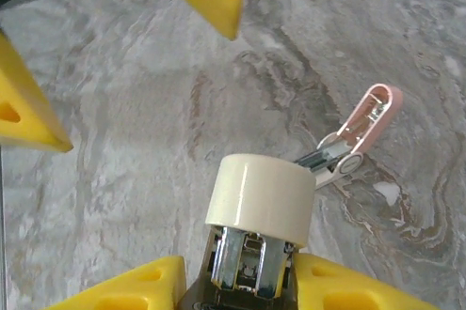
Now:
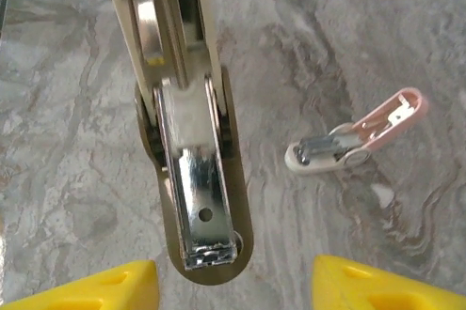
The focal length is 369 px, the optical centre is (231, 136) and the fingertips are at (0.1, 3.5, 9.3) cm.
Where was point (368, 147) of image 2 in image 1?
[357, 151]
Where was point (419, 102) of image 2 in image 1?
[390, 96]
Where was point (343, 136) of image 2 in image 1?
[331, 146]
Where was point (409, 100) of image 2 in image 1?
[381, 96]
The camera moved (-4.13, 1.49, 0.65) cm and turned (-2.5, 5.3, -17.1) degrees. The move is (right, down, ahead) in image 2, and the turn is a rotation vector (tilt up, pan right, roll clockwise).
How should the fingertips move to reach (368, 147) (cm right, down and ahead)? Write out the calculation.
Match in image 1: (357, 151)
Lens distortion: small
With the camera's turn undone = (357, 151) rotated by (2.5, -5.3, 17.1) degrees = (313, 165)
Disparity in x = 313 - 368 = -55 px
Pixels from centre = 313 - 231 = 82 px
Depth = (focal length * move right - pixels from centre * move ahead) / disparity = (369 * (-4.13) - 82 * 0.65) / (-55) = (-1523.97 - 53.3) / (-55) = -1577.27 / (-55) = 28.7 cm
Right of the camera = (x - centre x) * depth / focal length = (368 - 231) * 28.7 / 369 = 10.7 cm
Down from the camera = (y - centre y) * depth / focal length = (147 - 136) * 28.7 / 369 = 0.9 cm
From the fingertips = (right, down, depth) - fingertips = (10.7, 0.9, 28.7) - (0.1, 3.5, 9.3) = (10.6, -2.6, 19.4) cm
Would the fingertips close on that exact spot? no
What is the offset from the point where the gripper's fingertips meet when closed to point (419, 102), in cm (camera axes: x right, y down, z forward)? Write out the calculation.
Match in image 1: (390, 96)
Lens distortion: small
With the camera's turn undone = (390, 96) rotated by (2.5, -5.3, 17.1) degrees = (359, 124)
Disparity in x = 359 - 419 = -60 px
Pixels from centre = 359 - 231 = 128 px
Depth = (focal length * move right - pixels from centre * move ahead) / disparity = (369 * (-4.13) - 128 * 0.65) / (-60) = (-1523.97 - 83.2) / (-60) = -1607.17 / (-60) = 26.8 cm
Right of the camera: about 13.9 cm
Down from the camera: about -2.5 cm
From the fingertips = (right, down, depth) - fingertips = (13.9, -2.5, 26.8) - (0.1, 3.5, 9.3) = (13.8, -6.0, 17.5) cm
Would the fingertips close on that exact spot? no
